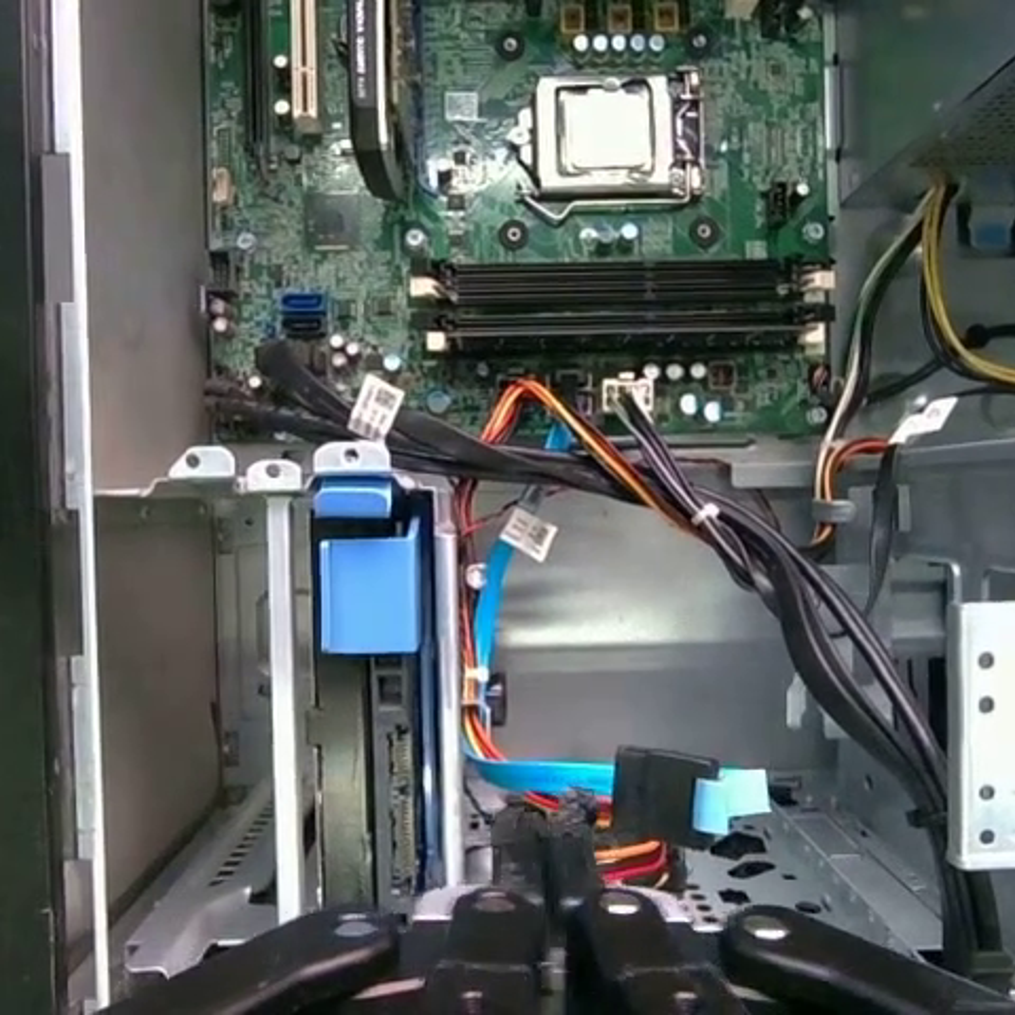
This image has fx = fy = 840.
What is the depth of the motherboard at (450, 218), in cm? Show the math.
Real size ≈ 24.4 cm
Opposite edges: (210, 218), (829, 218)
Size in the image = 829 − 210 = 619 px
Depth = focal length × real size ÷ size in the image = 840 × 24.4 ÷ 619 = 33.1 cm
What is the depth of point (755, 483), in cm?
33.5
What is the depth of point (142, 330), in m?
0.264
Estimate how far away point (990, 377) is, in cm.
29.3
